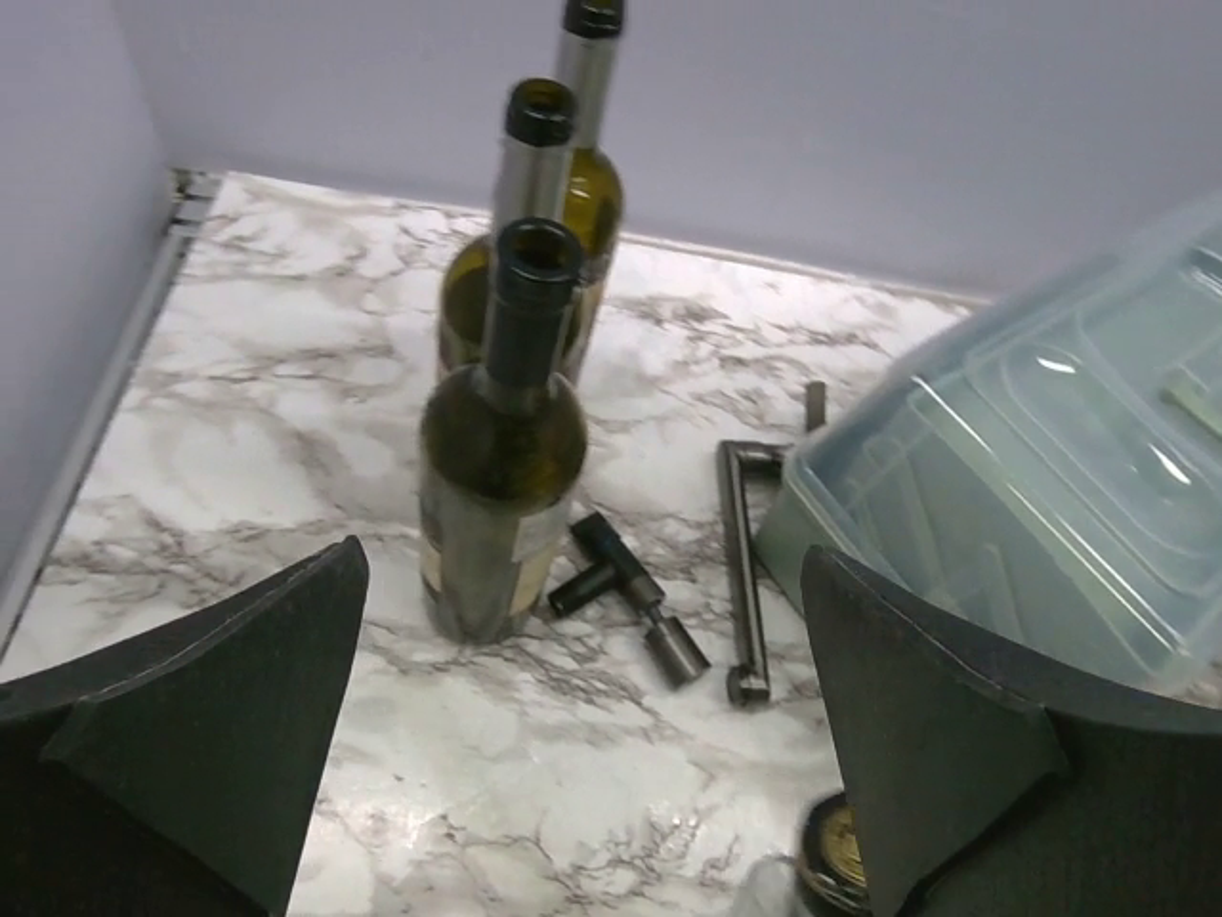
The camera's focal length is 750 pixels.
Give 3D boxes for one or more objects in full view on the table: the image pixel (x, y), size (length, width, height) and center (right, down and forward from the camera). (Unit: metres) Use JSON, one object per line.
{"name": "green glass wine bottle", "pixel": [503, 436], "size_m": [0.066, 0.053, 0.291], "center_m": [-0.054, 0.022, 0.351]}

